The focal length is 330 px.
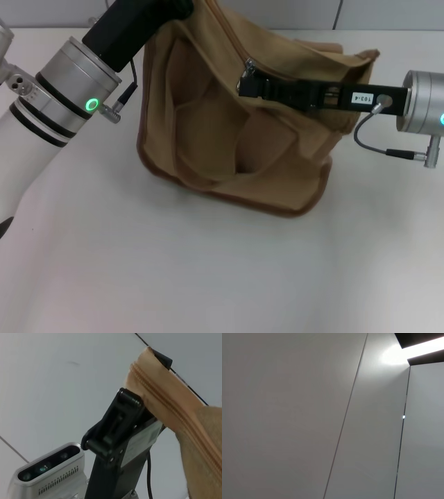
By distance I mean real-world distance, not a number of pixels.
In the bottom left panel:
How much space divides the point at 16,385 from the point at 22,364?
0.161 ft

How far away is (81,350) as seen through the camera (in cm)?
76.2

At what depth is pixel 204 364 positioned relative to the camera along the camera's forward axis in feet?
2.201

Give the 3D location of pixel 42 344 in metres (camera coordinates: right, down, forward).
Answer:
(-0.149, -0.156, 0.744)

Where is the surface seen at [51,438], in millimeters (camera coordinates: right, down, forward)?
(-132, 49, 767)

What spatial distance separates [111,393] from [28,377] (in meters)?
0.184

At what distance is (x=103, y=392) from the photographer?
778 millimetres

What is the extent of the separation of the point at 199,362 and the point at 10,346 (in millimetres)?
400

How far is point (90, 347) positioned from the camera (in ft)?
2.506

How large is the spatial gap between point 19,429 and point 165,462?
1.127ft

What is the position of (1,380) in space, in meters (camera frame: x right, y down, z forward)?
(-0.233, -0.078, 0.747)

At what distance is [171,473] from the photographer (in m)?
0.801

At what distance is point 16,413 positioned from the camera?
0.757 meters

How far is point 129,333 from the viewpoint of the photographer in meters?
0.767

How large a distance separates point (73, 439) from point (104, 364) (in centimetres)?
18.6

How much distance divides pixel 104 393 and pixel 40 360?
0.157m

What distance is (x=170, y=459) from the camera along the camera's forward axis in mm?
802

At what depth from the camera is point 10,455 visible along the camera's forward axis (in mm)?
761
